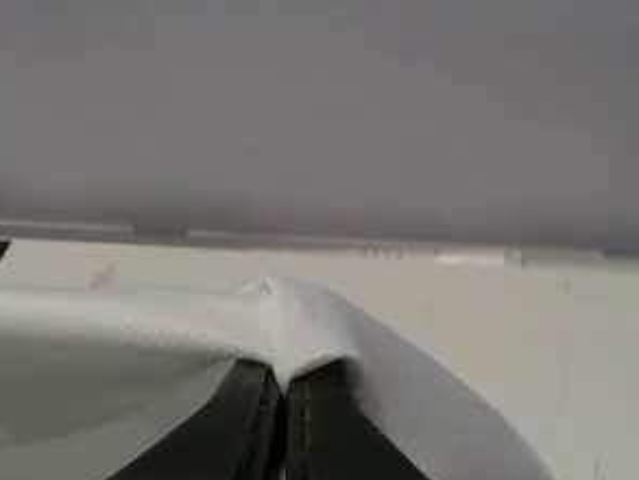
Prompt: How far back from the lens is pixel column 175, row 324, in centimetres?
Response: Close to 15 cm.

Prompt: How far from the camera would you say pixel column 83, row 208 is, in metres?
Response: Estimated at 1.04 m.

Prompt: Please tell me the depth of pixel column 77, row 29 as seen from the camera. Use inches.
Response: 32 in or so.

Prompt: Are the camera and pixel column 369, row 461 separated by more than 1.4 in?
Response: Yes.

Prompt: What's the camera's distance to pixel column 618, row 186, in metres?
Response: 0.79 m, roughly.

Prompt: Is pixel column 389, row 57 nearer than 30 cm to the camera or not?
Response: No.

